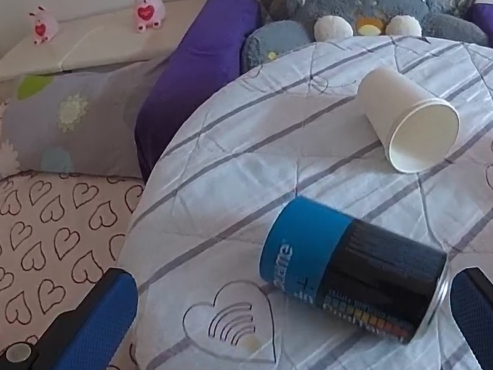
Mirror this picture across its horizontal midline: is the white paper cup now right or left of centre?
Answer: Right
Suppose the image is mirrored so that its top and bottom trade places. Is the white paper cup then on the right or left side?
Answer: Right
